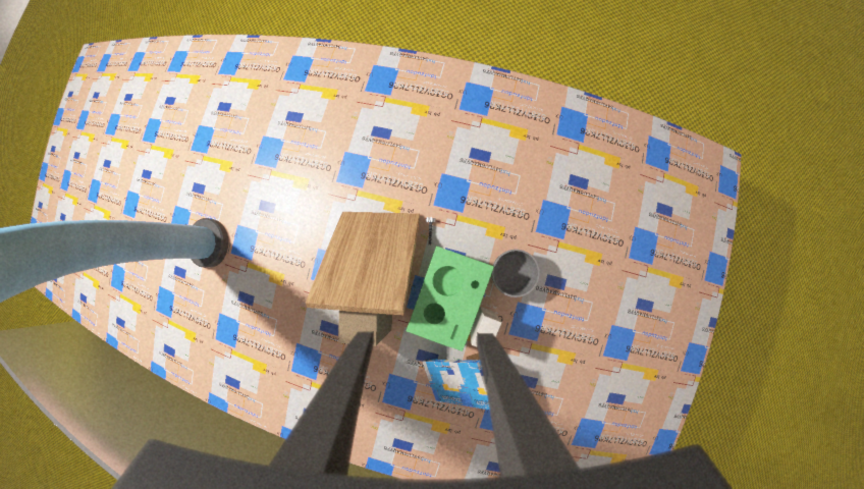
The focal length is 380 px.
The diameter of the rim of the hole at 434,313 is 3 centimeters.
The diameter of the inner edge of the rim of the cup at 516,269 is 6 centimeters.
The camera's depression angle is 85 deg.
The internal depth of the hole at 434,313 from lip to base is 4 centimeters.
